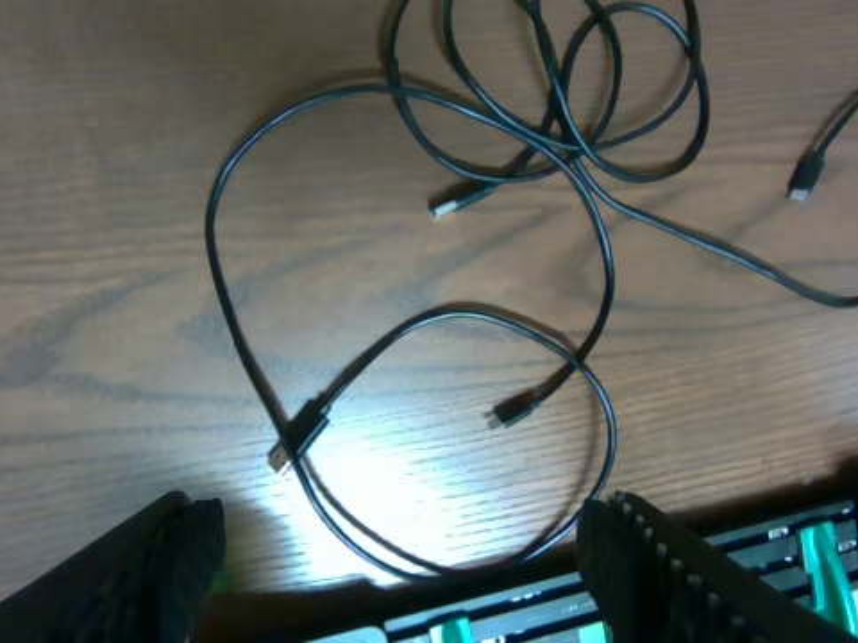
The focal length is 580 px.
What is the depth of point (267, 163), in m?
0.31
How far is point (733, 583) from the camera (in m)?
0.06
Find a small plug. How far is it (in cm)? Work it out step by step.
Position in the image: (805, 175)
Opposite edges: (794, 198), (817, 152)
Size in the image = sqrt((817 - 794)^2 + (198 - 152)^2) = 51 px
Physical size: about 3.2 cm
Distance = focal length * physical size / size in the image = 580 * 3.2 / 51 = 36.4 cm
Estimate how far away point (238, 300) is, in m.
0.31
